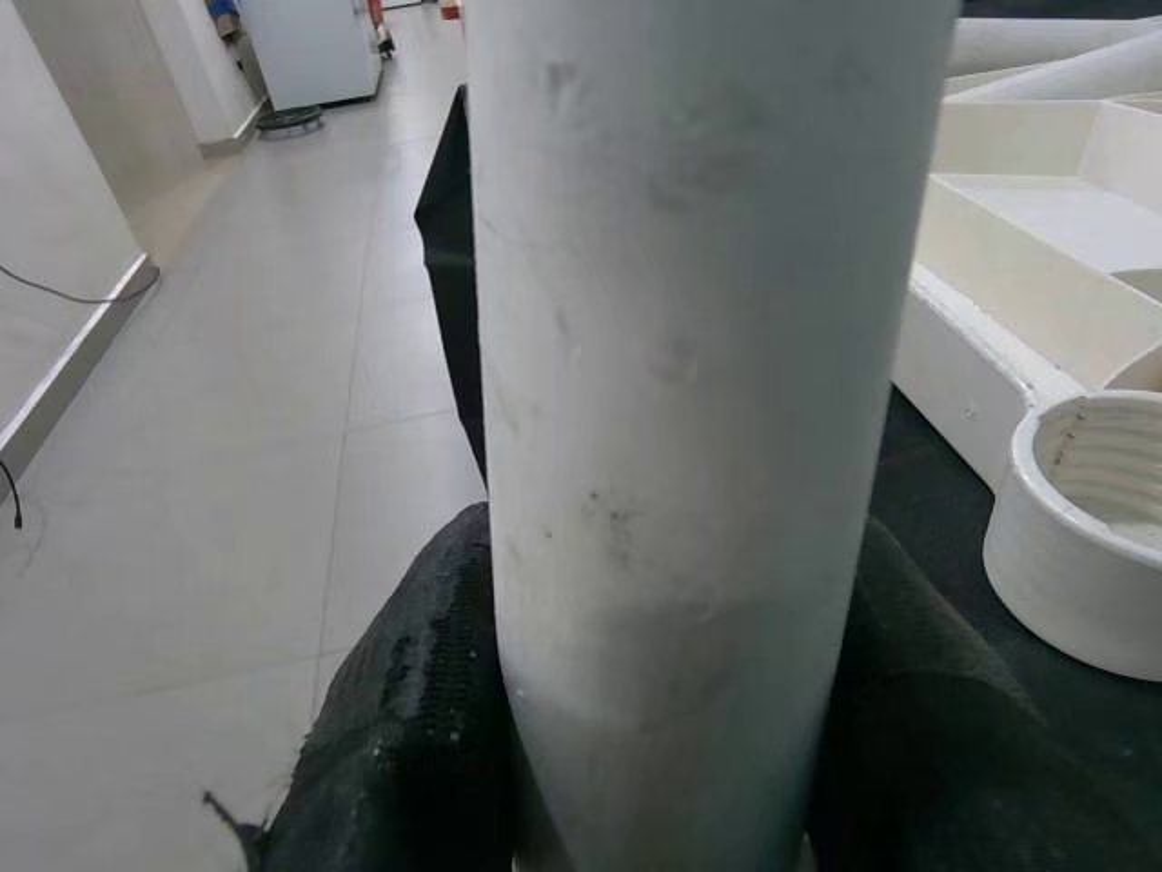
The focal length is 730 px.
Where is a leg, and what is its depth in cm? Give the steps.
Pixel: (699, 398)
Edge pixels: (485, 435), (881, 435)
Size in pixels = 881 − 485 = 396 px
Actual size ≈ 3.2 cm
Depth = focal length × actual size / size in pixels = 730 × 3.2 / 396 = 5.9 cm
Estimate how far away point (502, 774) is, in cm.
6.1
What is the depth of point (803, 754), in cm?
6.1
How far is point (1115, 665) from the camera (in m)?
0.194
